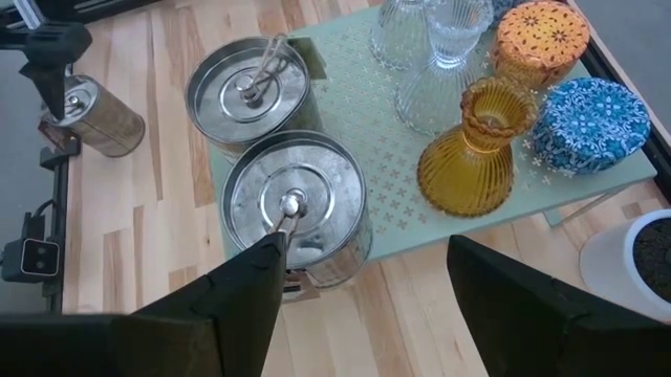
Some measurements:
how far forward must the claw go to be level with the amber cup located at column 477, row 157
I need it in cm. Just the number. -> 10.3
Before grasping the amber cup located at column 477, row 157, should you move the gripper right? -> Yes.
